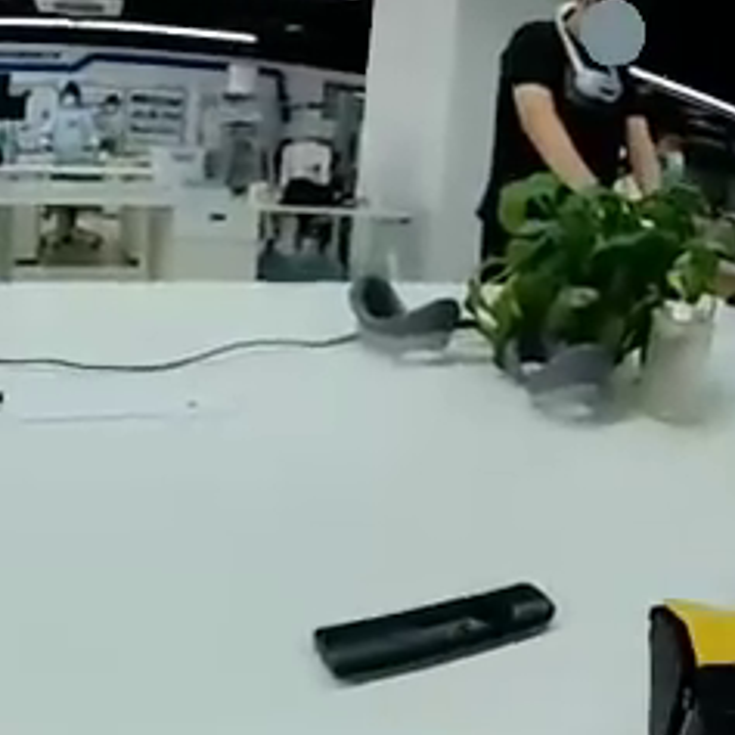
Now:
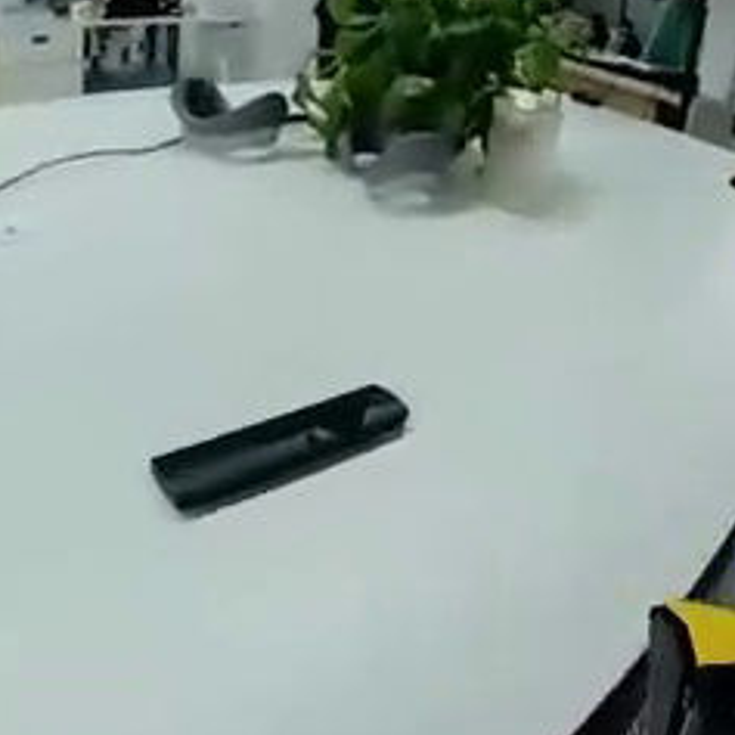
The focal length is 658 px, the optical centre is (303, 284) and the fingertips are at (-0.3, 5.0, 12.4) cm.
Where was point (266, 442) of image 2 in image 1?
[422, 625]
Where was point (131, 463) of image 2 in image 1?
[294, 634]
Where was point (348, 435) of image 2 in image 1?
[499, 626]
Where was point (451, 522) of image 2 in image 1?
[583, 710]
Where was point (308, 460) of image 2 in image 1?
[460, 645]
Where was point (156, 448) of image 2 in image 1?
[320, 621]
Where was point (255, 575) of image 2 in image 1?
out of view
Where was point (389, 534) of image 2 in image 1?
[525, 717]
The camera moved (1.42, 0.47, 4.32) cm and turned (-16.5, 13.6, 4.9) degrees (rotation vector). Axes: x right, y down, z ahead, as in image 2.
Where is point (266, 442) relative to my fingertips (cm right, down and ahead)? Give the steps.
Match in image 1: (422, 625)
Lens distortion: too large to triangulate
Estimated depth: about 34.6 cm
Right of the camera: about -2.0 cm
Down from the camera: about 8.5 cm
Offset = (right, down, depth) - fingertips = (-2.0, 8.5, 34.6) - (-0.3, 5.0, 12.4) = (-1.7, 3.5, 22.2) cm
Between the fingers? no
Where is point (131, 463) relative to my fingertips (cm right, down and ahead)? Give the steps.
Match in image 1: (294, 634)
Lens distortion: too large to triangulate
Estimated depth: about 33.4 cm
Right of the camera: about -9.2 cm
Down from the camera: about 9.6 cm
Offset = (right, down, depth) - fingertips = (-9.2, 9.6, 33.4) - (-0.3, 5.0, 12.4) = (-8.9, 4.6, 21.0) cm
Between the fingers? no
